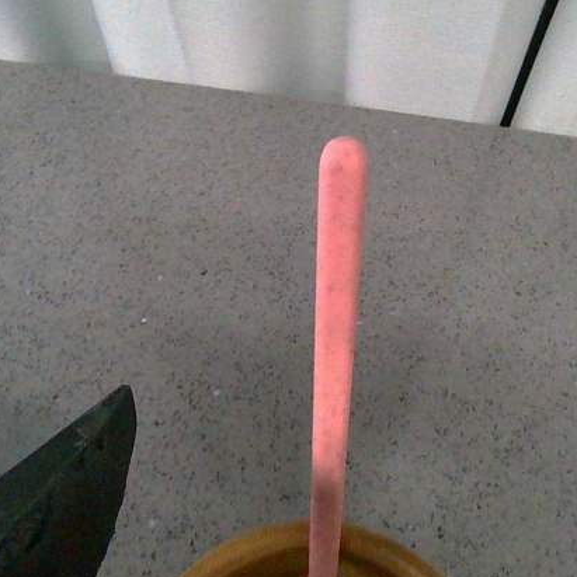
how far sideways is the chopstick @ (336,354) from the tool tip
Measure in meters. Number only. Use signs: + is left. +0.004
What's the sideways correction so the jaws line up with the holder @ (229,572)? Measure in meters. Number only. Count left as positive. +0.024
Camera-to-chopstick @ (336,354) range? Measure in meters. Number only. 0.090
